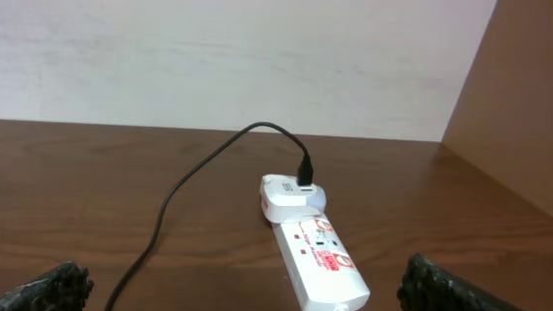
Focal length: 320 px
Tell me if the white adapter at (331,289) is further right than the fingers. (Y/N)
Y
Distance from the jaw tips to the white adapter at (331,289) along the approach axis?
14.1 cm
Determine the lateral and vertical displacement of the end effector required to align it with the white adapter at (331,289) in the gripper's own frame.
right: 8.4 cm, down: 13.7 cm
